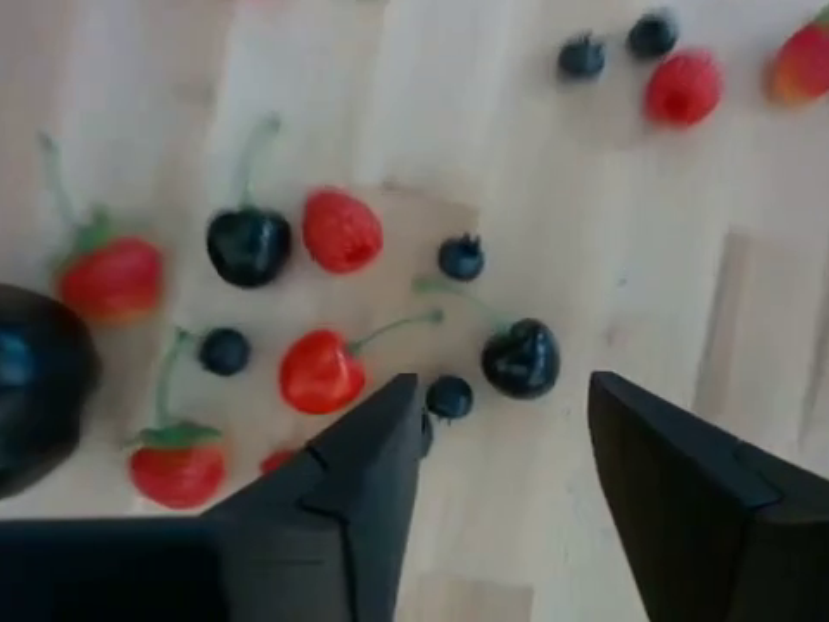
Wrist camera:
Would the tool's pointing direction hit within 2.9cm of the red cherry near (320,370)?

no

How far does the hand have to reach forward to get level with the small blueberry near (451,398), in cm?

6

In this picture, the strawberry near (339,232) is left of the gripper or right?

left

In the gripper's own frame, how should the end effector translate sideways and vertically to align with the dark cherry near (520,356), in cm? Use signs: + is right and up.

1, -2

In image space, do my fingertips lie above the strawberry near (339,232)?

no

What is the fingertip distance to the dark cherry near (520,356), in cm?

7

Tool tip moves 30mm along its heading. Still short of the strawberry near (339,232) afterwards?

yes

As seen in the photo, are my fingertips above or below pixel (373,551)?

above

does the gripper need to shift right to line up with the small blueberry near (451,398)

no

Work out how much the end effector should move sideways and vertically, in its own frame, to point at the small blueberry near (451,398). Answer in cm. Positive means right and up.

-1, -3

